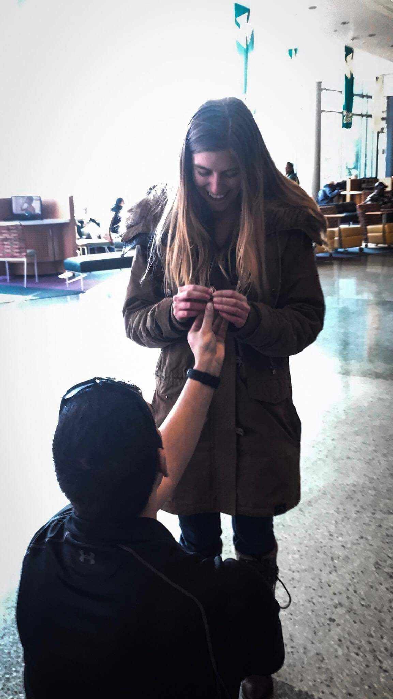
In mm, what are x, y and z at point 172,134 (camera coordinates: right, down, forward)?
(-62, -562, 1551)

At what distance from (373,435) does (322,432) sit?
0.88ft

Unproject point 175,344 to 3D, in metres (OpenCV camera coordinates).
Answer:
(-0.05, -0.01, 1.42)

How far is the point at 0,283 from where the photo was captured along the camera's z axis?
10023mm

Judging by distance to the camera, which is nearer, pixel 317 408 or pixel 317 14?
pixel 317 408

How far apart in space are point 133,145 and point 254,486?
40.3 ft

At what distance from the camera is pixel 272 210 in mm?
1326

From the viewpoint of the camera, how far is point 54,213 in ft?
36.4

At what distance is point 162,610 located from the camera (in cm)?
77

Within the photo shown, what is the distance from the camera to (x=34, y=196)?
1077 centimetres

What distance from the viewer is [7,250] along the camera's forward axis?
34.3ft

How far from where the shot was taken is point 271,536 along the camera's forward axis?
1.49 metres

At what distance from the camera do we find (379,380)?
13.2ft

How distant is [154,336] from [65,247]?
33.1 feet

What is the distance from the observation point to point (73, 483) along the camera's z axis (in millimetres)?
806

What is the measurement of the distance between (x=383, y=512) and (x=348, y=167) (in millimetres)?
19965

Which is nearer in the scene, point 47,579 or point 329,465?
point 47,579

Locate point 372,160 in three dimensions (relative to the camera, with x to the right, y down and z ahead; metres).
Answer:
(6.48, -6.96, 21.88)

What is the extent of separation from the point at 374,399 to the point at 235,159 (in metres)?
2.72

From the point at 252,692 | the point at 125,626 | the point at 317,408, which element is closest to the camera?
the point at 125,626

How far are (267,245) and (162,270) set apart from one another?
26cm

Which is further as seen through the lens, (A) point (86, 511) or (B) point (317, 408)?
(B) point (317, 408)

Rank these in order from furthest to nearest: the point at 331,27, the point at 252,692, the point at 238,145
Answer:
the point at 331,27 → the point at 252,692 → the point at 238,145
